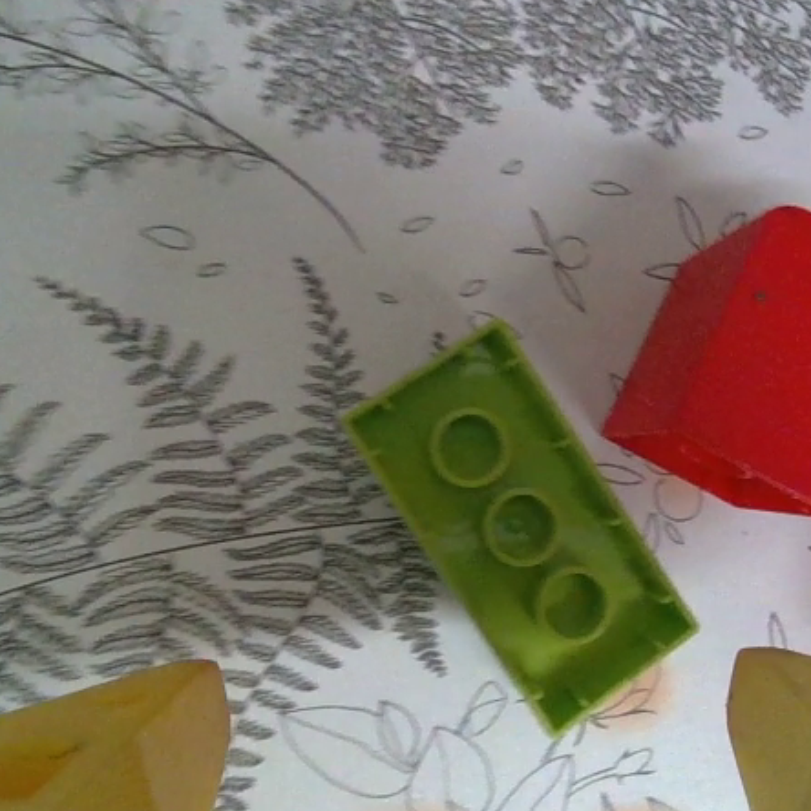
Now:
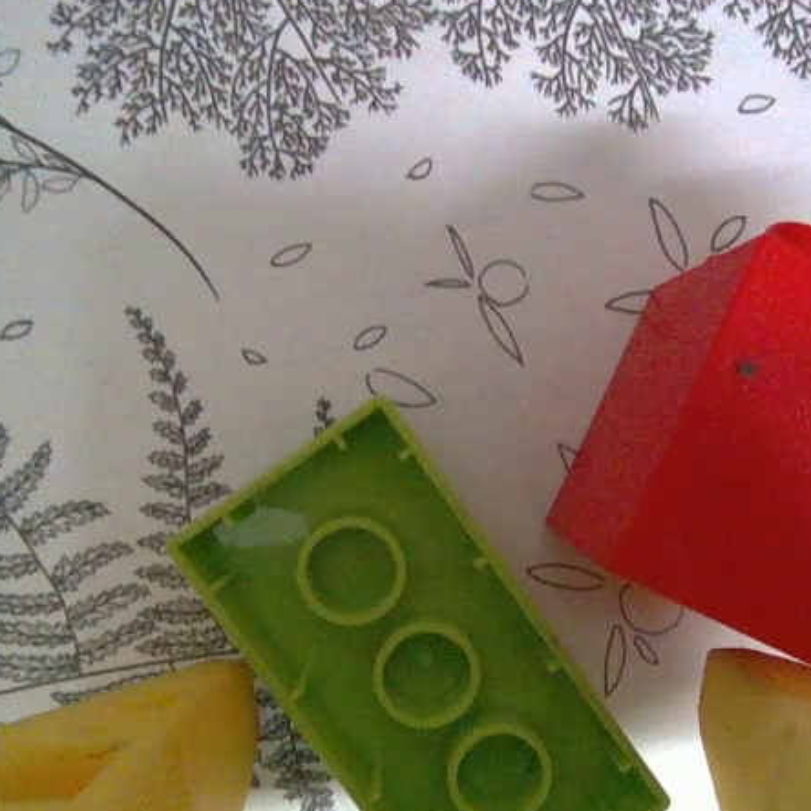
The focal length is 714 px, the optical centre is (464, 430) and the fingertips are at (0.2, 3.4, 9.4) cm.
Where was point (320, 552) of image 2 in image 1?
[448, 433]
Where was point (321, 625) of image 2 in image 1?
[447, 488]
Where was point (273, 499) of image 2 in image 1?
[418, 390]
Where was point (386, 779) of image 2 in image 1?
[492, 606]
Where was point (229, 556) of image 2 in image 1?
[384, 431]
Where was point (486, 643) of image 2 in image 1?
[566, 505]
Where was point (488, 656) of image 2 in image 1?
[568, 515]
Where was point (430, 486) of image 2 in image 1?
[529, 386]
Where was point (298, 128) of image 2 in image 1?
[425, 133]
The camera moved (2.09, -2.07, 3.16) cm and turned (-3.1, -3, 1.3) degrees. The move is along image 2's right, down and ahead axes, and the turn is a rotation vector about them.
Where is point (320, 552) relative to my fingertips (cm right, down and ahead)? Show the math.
In image 1: (448, 433)
Lens distortion: small
Without the rotation = (448, 433) rotated by (3.1, 3, -1.3) degrees = (485, 394)
Disparity in x = 485 - 320 = 165 px
Pixels from centre = 485 - 464 = 21 px
Depth = (focal length * move right - pixels from centre * move ahead) / disparity = (714 * 2.09 - 21 * 3.16) / 165 = (1492.26 - 66.36) / 165 = 1425.9 / 165 = 8.6 cm
Right of the camera = (x - centre x) * depth / focal length = (320 - 464) * 8.6 / 714 = -1.7 cm
Down from the camera = (y - centre y) * depth / focal length = (552 - 430) * 8.6 / 714 = 1.5 cm
Offset = (right, down, depth) - fingertips = (-1.7, 1.5, 8.6) - (0.2, 3.4, 9.4) = (-1.9, -1.9, -0.8) cm
Between the fingers? no
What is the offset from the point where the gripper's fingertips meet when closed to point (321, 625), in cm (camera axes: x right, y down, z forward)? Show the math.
In image 1: (447, 488)
Lens distortion: small
Without the rotation = (447, 488) rotated by (3.1, 3, -1.3) degrees = (485, 449)
Disparity in y = 449 - 625 = -176 px
Pixels from centre = 449 - 430 = 19 px
Depth = (focal length * move down - pixels from centre * move ahead) / disparity = (714 * (-2.07) - 19 * 3.16) / (-176) = (-1477.98 - 60.04) / (-176) = -1538.02 / (-176) = 8.7 cm
Right of the camera = (x - centre x) * depth / focal length = (321 - 464) * 8.7 / 714 = -1.7 cm
Down from the camera = (y - centre y) * depth / focal length = (625 - 430) * 8.7 / 714 = 2.4 cm
Offset = (right, down, depth) - fingertips = (-1.7, 2.4, 8.7) - (0.2, 3.4, 9.4) = (-1.9, -1.0, -0.7) cm
Between the fingers? maybe
